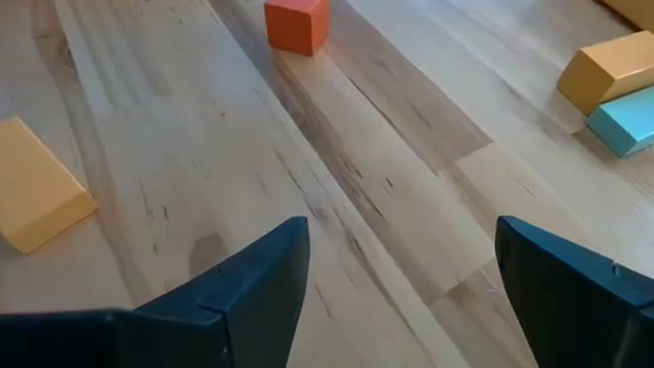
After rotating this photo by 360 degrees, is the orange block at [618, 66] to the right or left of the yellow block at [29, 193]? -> right
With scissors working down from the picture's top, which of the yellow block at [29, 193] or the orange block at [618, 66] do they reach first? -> the orange block
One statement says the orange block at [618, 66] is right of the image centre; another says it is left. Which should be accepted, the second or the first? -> the first
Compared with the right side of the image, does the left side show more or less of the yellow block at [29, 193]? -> more
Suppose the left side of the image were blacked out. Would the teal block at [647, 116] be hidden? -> no
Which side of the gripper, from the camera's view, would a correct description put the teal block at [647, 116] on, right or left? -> right
